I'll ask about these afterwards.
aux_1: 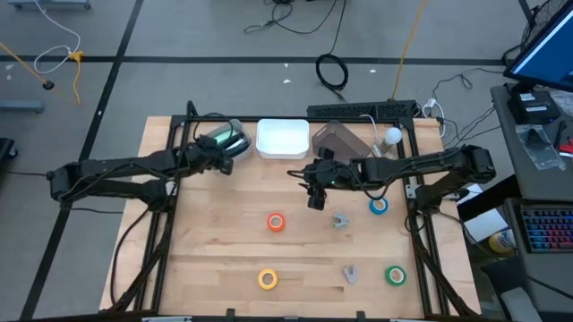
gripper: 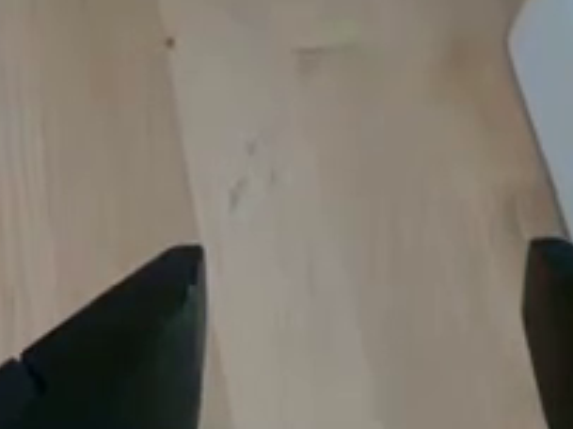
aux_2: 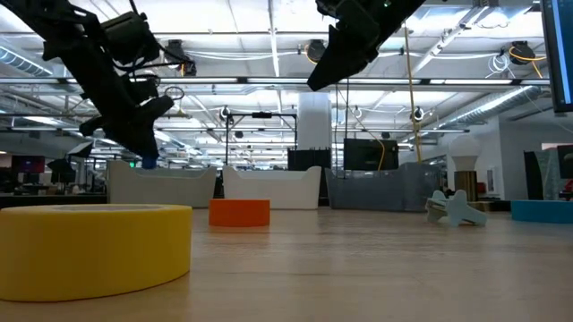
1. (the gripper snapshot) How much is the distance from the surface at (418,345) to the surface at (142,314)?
23.1 cm.
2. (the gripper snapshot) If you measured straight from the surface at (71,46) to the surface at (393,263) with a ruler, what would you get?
13.6 cm.
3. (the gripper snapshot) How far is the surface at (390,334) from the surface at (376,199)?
4.8 cm.
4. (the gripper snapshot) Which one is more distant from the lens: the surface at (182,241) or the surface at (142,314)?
The surface at (182,241).
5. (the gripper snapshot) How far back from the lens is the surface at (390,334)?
30.5 cm.
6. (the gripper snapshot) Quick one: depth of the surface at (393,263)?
31.4 cm.
